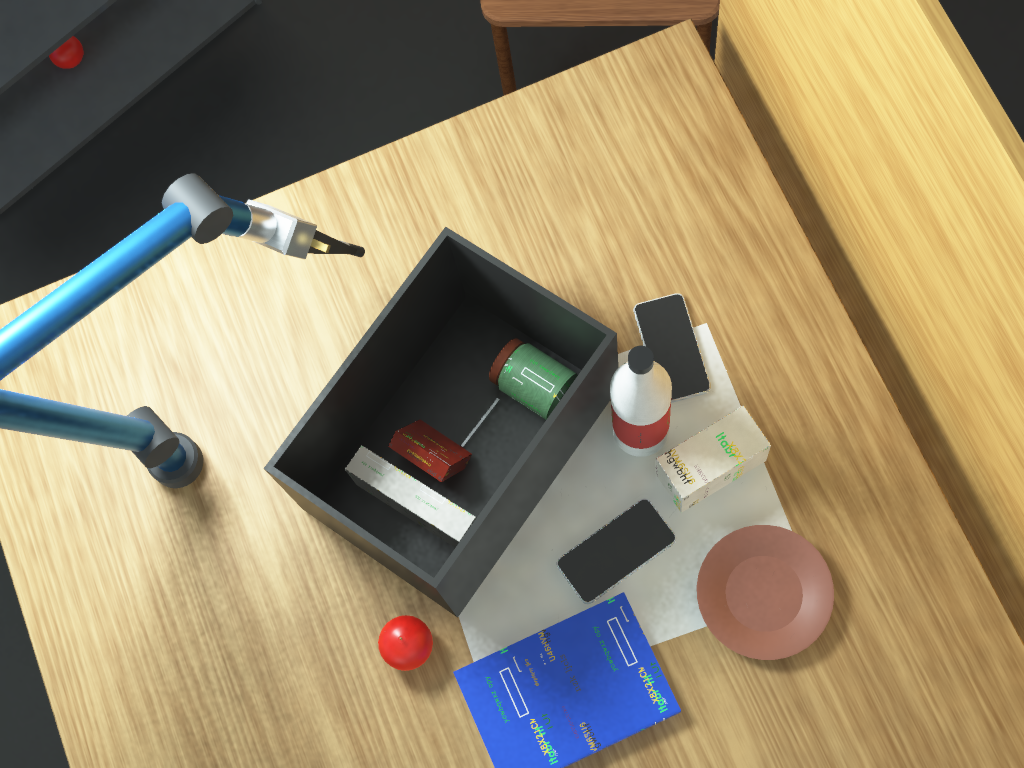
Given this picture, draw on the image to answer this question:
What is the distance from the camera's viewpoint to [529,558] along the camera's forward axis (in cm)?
197.3

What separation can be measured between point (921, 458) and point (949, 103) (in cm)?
57.5

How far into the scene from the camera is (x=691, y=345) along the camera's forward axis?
2.036m

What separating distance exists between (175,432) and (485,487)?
16.94 inches

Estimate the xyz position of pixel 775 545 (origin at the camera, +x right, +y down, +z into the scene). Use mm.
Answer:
(342, 210, 1941)

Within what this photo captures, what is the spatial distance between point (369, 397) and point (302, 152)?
1.347 metres

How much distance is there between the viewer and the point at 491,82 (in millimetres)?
3205

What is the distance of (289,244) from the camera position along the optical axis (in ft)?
5.882

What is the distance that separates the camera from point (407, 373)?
2.054 metres

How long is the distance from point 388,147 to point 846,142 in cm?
66.2

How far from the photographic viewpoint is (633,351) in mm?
1732

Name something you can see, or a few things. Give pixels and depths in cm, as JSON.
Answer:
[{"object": "jar", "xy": [531, 377], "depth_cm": 196.9}]

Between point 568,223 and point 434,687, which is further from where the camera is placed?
point 568,223

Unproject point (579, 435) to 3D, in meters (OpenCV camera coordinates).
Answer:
(0.090, 0.068, 1.981)

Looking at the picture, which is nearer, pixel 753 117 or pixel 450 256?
pixel 450 256

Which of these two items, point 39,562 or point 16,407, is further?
point 39,562

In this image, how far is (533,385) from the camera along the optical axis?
77.47 inches

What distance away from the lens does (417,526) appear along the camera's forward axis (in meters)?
1.996
